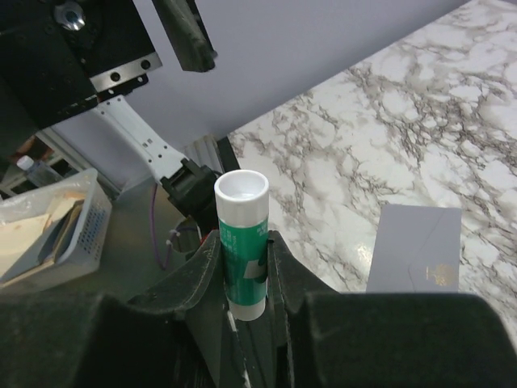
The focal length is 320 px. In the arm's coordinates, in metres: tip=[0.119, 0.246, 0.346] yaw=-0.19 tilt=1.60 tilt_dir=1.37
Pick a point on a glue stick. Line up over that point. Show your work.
Glue stick: at (241, 189)
Where the gripper would land: (356, 383)
Error right in the picture ≈ 0.015 m (measured in the arm's xy plane; from this camera angle, the point appears left of the landing spot)
Error up in the picture ≈ -0.007 m (measured in the arm's xy plane; from this camera angle, the point appears above the landing spot)
Picture right, in the arm's axes = (cos(yaw), sin(yaw)) = (cos(-0.19), sin(-0.19)) = (0.982, -0.189)
Picture up, in the arm's axes = (-sin(yaw), cos(yaw)) = (0.189, 0.982)
Move = error right · picture right + error up · picture up = 0.015 · (0.982, -0.189) + (-0.007) · (0.189, 0.982) = (0.013, -0.010) m
Goal = tip + move = (0.119, 0.246) + (0.013, -0.010) = (0.132, 0.236) m
Distance to move = √(0.013² + (-0.010)²) = 0.016 m
Lined up to begin with (within 0.02 m)? 0.016 < 0.02, so yes
